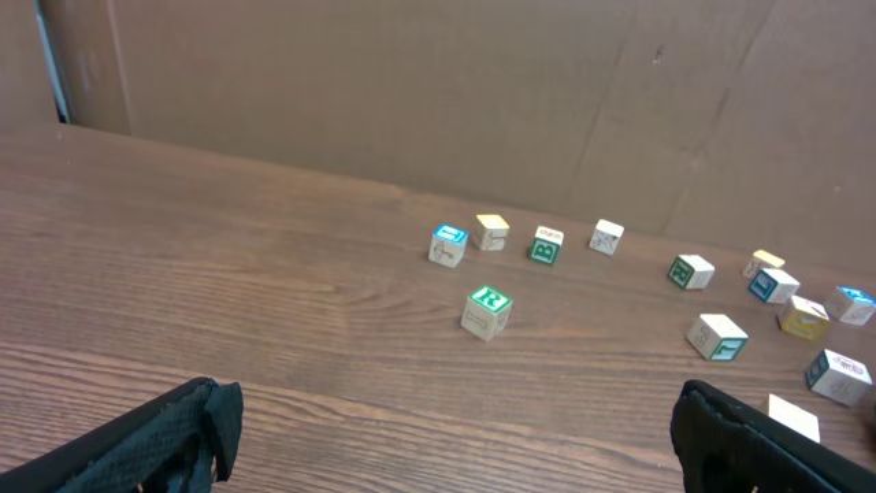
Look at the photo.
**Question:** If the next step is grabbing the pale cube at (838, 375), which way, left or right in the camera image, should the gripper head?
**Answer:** right

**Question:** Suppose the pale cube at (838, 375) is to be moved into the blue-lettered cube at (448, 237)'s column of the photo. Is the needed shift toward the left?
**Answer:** yes

